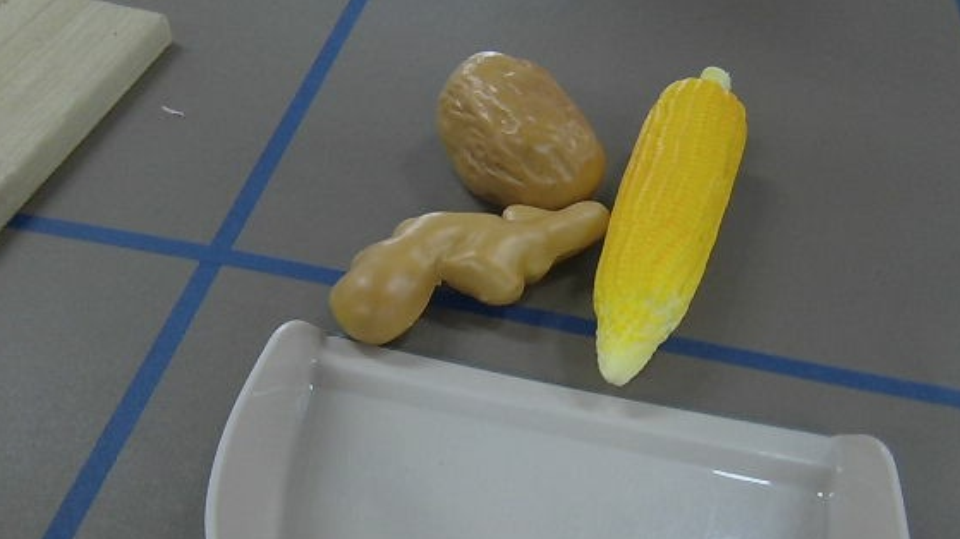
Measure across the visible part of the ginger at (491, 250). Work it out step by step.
Actual span ≈ 13.2 cm
Edges: (331, 302), (609, 213)
Span in pixels = √((609 − 331)² + (302 − 213)²) = 292 px
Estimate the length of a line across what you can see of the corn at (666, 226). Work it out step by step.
Actual span ≈ 4.5 cm
Edges: (614, 209), (713, 242)
Span in pixels = √((713 − 614)² + (242 − 209)²) = 104 px
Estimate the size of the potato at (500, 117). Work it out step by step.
Actual span ≈ 8.5 cm
Edges: (461, 65), (566, 205)
Span in pixels = √((566 − 461)² + (205 − 65)²) = 175 px
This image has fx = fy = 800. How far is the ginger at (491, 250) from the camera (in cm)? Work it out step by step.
Distance = focal length × actual span ÷ span in pixels = 800 × 13.2 ÷ 292 = 36.2 cm
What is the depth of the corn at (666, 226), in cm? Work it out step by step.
Distance = focal length × actual span ÷ span in pixels = 800 × 4.5 ÷ 104 = 34.6 cm
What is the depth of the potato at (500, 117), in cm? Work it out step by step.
Distance = focal length × actual span ÷ span in pixels = 800 × 8.5 ÷ 175 = 38.9 cm
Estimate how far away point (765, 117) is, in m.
0.454
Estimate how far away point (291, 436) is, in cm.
30.3
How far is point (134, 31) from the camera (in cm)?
42.8
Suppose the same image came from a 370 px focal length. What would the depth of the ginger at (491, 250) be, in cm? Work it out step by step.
Distance = focal length × actual span ÷ span in pixels = 370 × 13.2 ÷ 292 = 16.7 cm
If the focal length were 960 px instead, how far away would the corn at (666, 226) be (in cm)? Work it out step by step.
Distance = focal length × actual span ÷ span in pixels = 960 × 4.5 ÷ 104 = 41.5 cm
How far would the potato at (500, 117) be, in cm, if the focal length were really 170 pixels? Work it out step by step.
Distance = focal length × actual span ÷ span in pixels = 170 × 8.5 ÷ 175 = 8.3 cm
